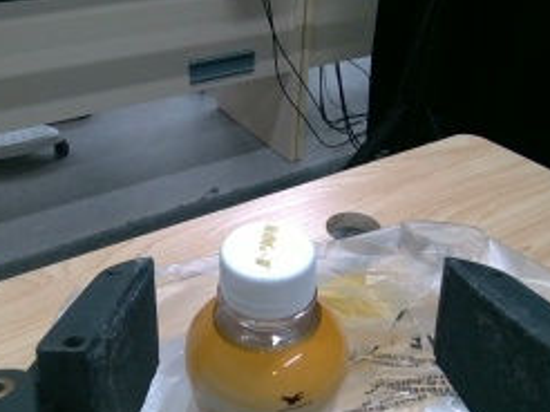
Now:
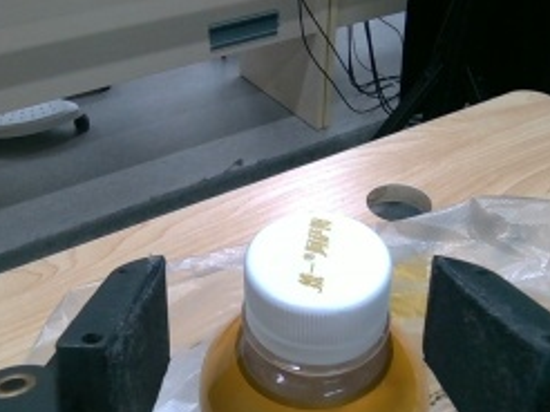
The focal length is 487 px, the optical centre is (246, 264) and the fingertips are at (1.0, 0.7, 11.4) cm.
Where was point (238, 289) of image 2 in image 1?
[214, 293]
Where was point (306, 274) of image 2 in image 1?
[260, 258]
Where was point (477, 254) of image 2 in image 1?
[406, 266]
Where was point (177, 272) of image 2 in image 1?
[163, 275]
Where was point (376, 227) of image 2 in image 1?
[327, 244]
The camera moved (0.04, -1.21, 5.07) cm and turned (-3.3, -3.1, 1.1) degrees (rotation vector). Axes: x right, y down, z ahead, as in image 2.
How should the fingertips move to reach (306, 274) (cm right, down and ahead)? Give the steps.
Match in image 1: (260, 258)
Lens distortion: small
Corrected for the turn = (260, 258) rotated by (3.3, 3.1, -1.1) degrees = (286, 229)
Shift in y = 229 - 274 = -45 px
Pixels from centre = 229 - 264 = -35 px
Depth = (focal length * move down - pixels from centre * move ahead) / shift = (487 * (-1.21) - (-35) * 5.07) / (-45) = (-589.27 - (-177.45)) / (-45) = -411.82 / (-45) = 9.2 cm
Right of the camera = (x - centre x) * depth / focal length = (306 - 246) * 9.2 / 487 = 1.1 cm
Down from the camera = (y - centre y) * depth / focal length = (274 - 264) * 9.2 / 487 = 0.2 cm
From the fingertips = (right, down, depth) - fingertips = (1.1, 0.2, 9.2) - (1.0, 0.7, 11.4) = (0.1, -0.5, -2.2) cm
Would closing now pinch that exact spot? maybe
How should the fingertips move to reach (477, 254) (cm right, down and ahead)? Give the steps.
Match in image 1: (406, 266)
Lens distortion: small
Corrected for the turn = (406, 266) rotated by (3.3, 3.1, -1.1) degrees = (436, 234)
Shift in x = 436 - 477 = -41 px
Pixels from centre = 436 - 246 = 190 px
Depth = (focal length * move right - pixels from centre * move ahead) / shift = (487 * 0.04 - 190 * 5.07) / (-41) = (19.48 - 963.3) / (-41) = -943.82 / (-41) = 23.0 cm
Right of the camera = (x - centre x) * depth / focal length = (477 - 246) * 23.0 / 487 = 10.9 cm
Down from the camera = (y - centre y) * depth / focal length = (254 - 264) * 23.0 / 487 = -0.5 cm
From the fingertips = (right, down, depth) - fingertips = (10.9, -0.5, 23.0) - (1.0, 0.7, 11.4) = (9.9, -1.2, 11.6) cm
Would closing now pinch that exact spot? no
